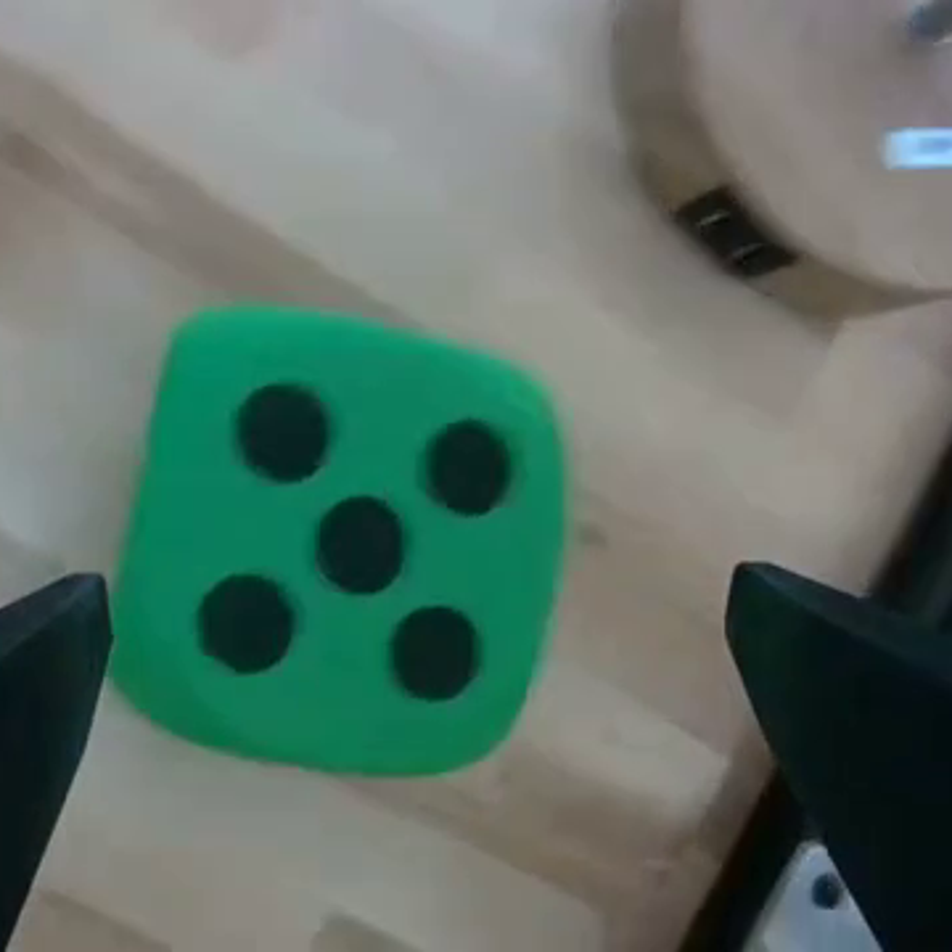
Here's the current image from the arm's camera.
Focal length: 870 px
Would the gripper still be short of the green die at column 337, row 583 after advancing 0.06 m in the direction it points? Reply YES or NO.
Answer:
NO
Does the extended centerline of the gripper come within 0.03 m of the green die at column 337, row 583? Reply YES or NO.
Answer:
YES
